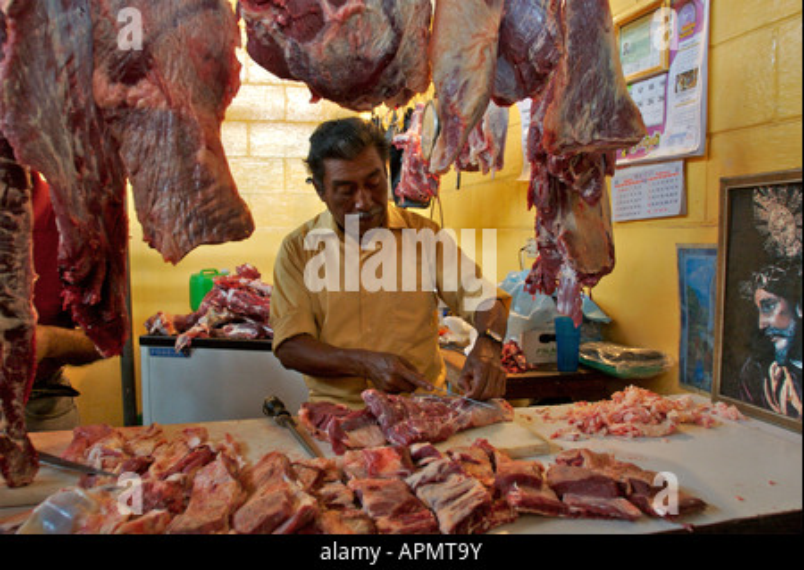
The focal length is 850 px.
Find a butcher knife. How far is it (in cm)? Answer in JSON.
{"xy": [70, 465], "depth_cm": 168.1}
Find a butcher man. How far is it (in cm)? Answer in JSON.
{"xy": [372, 286], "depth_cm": 250.3}
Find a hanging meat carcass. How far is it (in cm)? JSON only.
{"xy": [415, 163], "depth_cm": 334.7}
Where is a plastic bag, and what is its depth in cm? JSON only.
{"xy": [624, 360], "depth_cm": 227.8}
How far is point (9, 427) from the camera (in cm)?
156.5
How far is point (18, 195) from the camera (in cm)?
151.9
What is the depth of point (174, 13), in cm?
148.0
